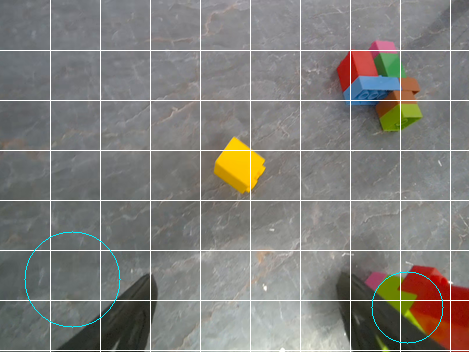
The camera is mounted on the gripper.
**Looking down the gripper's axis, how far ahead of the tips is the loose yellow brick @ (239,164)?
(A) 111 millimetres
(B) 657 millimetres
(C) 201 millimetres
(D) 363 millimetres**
(A)

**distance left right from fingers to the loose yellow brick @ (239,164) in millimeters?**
Left: 6 millimetres.

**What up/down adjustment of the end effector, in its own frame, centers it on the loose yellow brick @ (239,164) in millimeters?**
Up: 13 millimetres.

